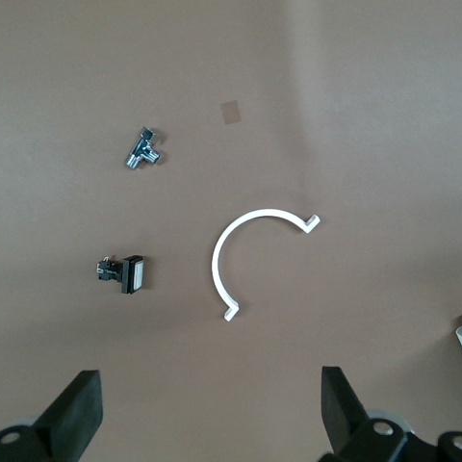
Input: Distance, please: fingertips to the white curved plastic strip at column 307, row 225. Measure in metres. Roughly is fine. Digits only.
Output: 0.39
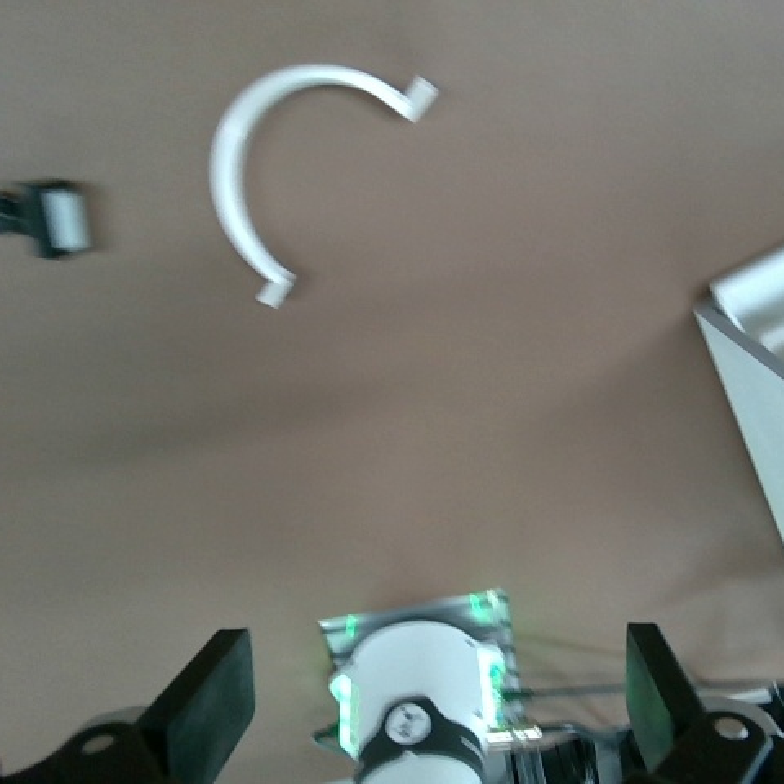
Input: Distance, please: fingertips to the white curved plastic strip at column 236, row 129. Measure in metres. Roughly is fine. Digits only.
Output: 0.40
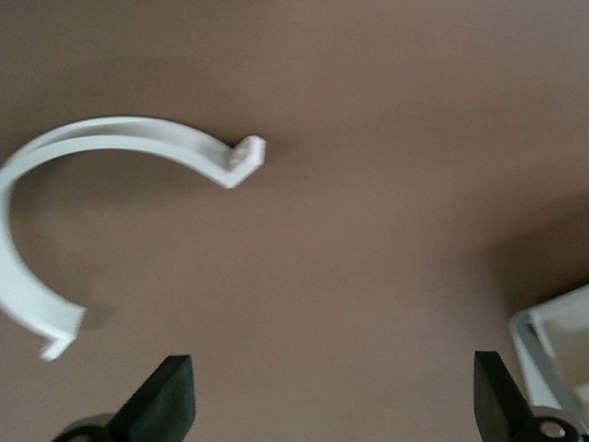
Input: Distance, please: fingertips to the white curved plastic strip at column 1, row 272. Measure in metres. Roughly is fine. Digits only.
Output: 0.23
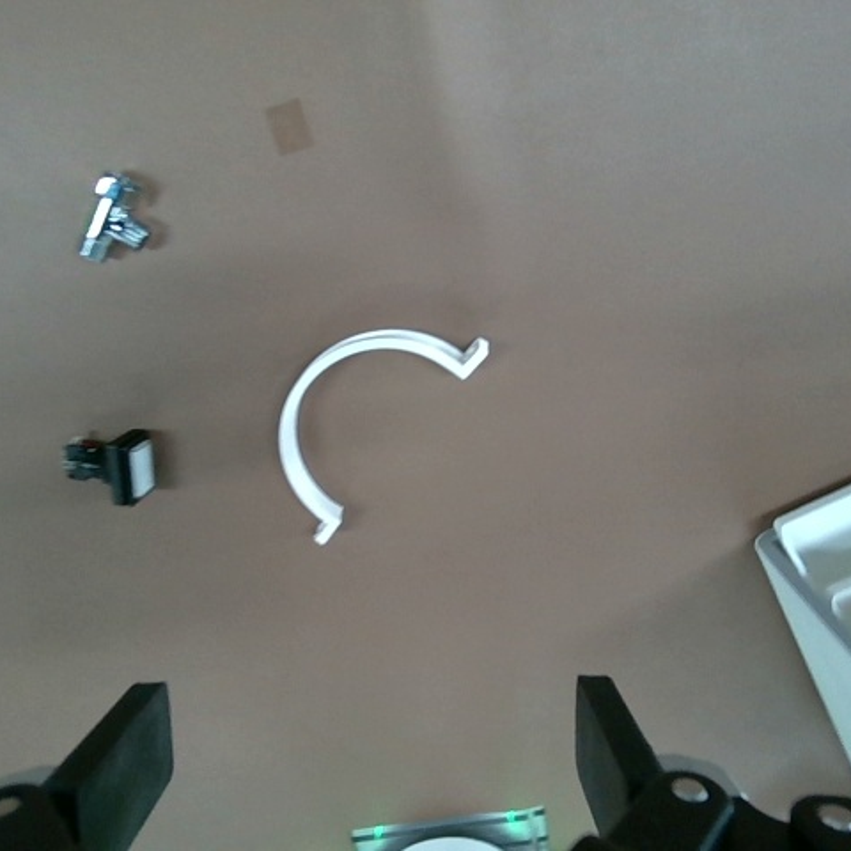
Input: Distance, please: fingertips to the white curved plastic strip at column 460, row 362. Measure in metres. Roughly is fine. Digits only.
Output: 0.34
